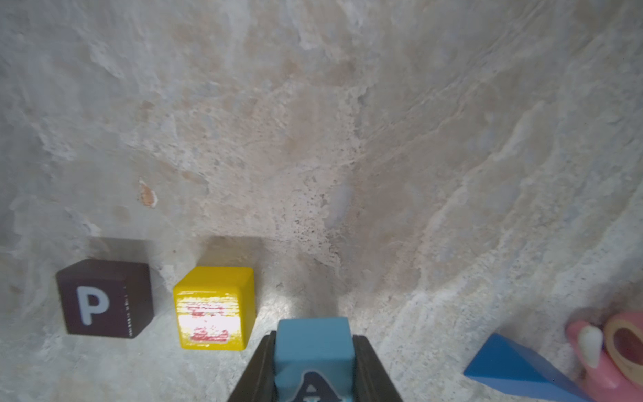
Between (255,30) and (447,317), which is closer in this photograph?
(255,30)

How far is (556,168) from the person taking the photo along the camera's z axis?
109mm

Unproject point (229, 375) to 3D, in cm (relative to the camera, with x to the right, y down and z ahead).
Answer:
(-5.2, 9.1, 12.3)

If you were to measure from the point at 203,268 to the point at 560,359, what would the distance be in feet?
0.639

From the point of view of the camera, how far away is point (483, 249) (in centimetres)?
11.4

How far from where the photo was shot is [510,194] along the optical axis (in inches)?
4.33

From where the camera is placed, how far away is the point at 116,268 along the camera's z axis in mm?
104

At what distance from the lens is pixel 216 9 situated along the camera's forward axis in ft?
0.310

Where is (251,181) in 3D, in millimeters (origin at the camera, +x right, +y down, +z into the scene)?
(-33, -8, 106)

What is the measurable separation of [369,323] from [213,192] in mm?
100

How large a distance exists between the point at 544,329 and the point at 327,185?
0.135m

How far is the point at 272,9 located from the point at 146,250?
0.115m

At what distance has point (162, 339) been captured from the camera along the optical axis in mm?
118

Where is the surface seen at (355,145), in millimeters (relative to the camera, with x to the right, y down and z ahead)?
(15, -22, 105)

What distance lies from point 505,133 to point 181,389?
20.6 centimetres

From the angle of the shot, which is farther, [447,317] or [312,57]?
[447,317]

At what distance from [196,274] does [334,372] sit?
0.071 metres

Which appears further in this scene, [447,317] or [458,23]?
[447,317]

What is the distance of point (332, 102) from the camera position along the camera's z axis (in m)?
0.101

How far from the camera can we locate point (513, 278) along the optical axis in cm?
11.7

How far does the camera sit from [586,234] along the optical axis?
114 mm
